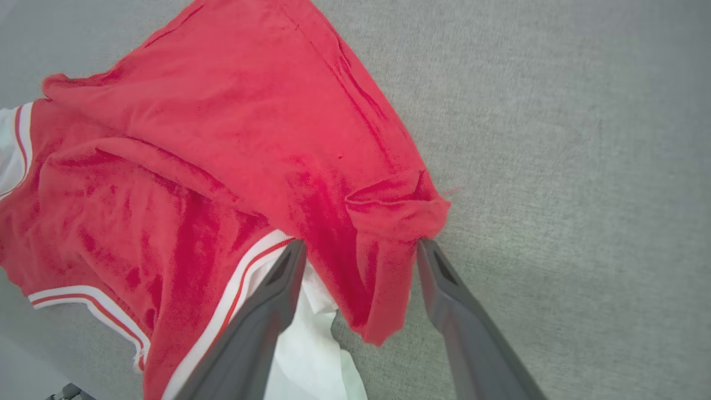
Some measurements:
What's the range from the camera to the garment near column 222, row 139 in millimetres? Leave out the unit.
191
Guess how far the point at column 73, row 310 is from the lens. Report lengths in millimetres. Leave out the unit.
215
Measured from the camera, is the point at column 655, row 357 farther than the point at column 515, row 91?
No
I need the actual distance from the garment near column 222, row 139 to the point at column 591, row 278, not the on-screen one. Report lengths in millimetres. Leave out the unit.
240
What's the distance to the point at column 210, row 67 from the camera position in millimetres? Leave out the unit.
218
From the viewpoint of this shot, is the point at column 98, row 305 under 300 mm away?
Yes
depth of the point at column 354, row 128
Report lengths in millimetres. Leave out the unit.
181
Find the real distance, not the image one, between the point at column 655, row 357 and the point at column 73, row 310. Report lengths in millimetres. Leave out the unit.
396
